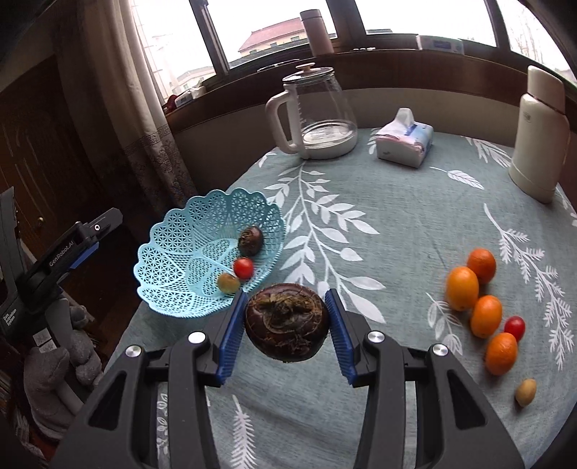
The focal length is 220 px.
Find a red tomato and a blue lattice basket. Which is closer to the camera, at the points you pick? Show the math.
Red tomato: at (243, 267), depth ≈ 26.6 cm
Blue lattice basket: at (191, 248), depth ≈ 32.7 cm
Compare the depths: 26.6 < 32.7
Closer: red tomato
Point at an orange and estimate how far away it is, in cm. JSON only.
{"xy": [461, 293], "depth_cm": 15.7}
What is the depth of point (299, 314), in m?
0.096
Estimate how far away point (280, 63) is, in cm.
55.6
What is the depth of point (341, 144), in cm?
42.4
